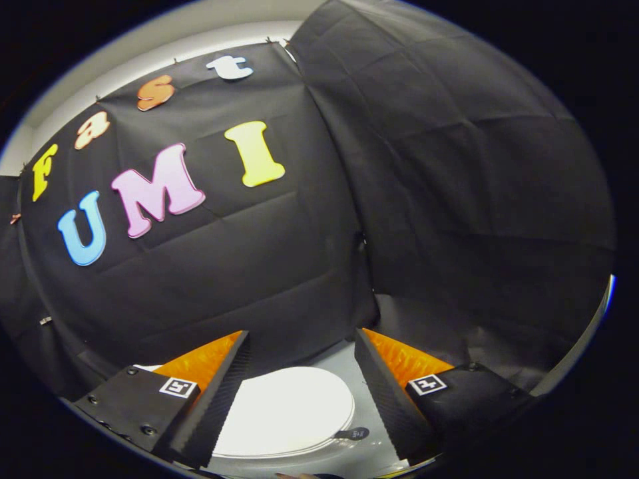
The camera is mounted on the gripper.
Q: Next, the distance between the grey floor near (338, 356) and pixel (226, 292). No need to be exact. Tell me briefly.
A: 0.66 m or so.
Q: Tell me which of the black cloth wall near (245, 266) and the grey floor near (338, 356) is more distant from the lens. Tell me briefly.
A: My answer is the grey floor.
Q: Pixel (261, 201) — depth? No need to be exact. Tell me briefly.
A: Somewhere near 0.75 m.
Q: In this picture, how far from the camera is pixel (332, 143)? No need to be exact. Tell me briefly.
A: Roughly 0.83 m from the viewpoint.
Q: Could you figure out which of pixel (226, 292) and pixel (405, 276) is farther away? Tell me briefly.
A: I'd go with pixel (405, 276).
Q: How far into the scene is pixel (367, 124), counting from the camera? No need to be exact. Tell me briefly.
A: 0.70 m, roughly.
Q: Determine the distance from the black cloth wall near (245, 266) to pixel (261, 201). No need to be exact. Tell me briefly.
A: About 0.27 m, straight-line.
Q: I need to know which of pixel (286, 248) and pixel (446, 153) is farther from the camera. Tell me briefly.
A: Pixel (286, 248), I'd say.
